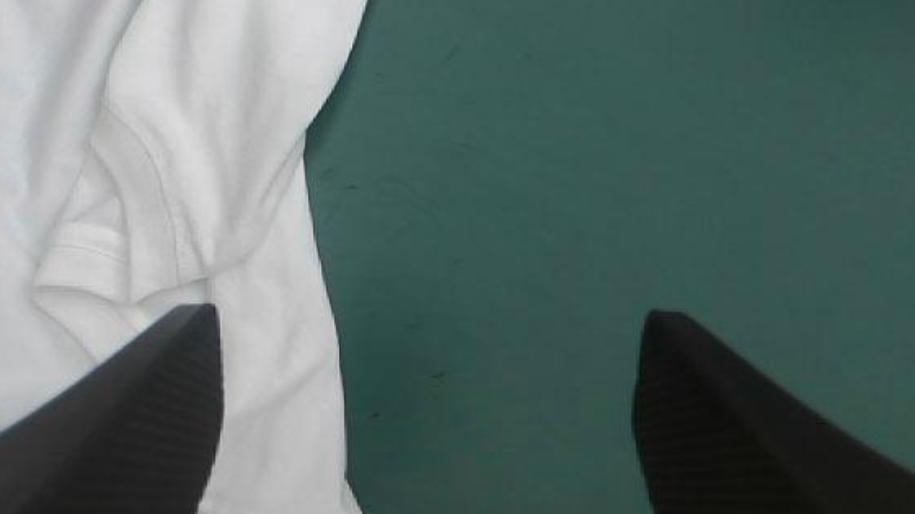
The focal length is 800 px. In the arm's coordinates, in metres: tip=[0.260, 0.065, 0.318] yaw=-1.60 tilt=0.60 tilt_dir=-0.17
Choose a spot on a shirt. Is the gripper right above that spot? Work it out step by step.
Shirt: at (100, 44)
Where the gripper would land: (367, 349)
Offset right in the image ≈ -0.123 m
Offset up in the image ≈ 0.130 m
Image right, in the arm's axes = (cos(yaw), sin(yaw)) = (cos(-1.60), sin(-1.60)) = (-0.029, -1.000)
Image up, in the arm's axes = (-sin(yaw), cos(yaw)) = (1.000, -0.029)
Move = offset right × image right + offset up × image up = -0.123 × (-0.029, -1.000) + 0.130 × (1.000, -0.029) = (0.134, 0.119) m
Goal = tip + move = (0.260, 0.065) + (0.134, 0.119) = (0.394, 0.184) m
Length of the move = √(0.134² + 0.119²) = 0.179 m
Lined up (within 0.02 m)? 0.179 ≥ 0.02, so no
